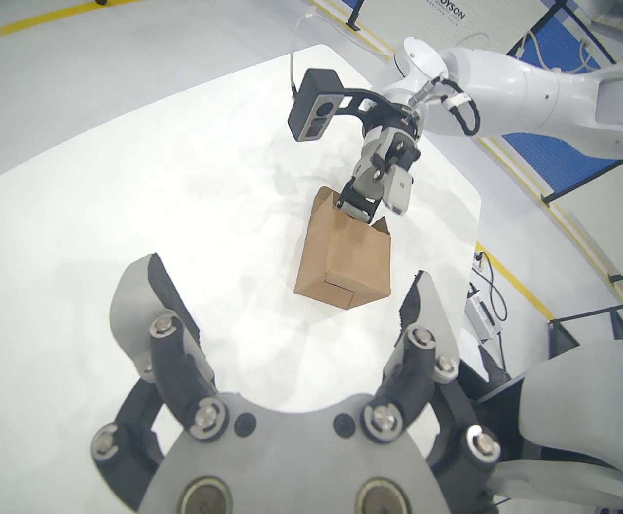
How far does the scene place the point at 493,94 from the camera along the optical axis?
265 mm

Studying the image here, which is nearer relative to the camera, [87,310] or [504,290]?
[87,310]

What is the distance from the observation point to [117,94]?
100.2 centimetres

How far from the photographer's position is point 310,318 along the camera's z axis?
0.29 meters

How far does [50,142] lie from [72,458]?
1.19 m

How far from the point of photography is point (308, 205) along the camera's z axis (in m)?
0.35

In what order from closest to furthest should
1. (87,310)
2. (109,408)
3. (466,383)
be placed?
(109,408), (87,310), (466,383)

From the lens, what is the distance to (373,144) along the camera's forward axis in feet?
0.84

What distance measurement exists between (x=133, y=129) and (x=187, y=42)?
1613 millimetres

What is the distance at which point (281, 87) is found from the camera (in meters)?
0.44

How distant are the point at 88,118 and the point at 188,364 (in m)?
1.35

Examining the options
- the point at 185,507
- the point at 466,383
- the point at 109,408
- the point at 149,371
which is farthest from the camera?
the point at 466,383

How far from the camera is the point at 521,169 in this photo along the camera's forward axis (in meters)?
2.49

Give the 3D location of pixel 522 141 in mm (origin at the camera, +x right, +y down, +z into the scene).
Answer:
(2399, -1281, 2306)

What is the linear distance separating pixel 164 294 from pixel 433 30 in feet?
10.49

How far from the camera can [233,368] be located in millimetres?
231

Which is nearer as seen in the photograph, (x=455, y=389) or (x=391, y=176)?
(x=455, y=389)

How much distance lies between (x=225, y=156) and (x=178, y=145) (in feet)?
0.20

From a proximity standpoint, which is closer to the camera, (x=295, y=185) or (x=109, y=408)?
(x=109, y=408)

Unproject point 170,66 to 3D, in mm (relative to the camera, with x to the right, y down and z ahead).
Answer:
(-689, -1051, 1185)

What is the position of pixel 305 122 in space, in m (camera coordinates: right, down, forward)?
(0.008, -0.139, 0.230)

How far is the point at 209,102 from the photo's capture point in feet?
1.15

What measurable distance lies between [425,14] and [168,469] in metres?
3.25
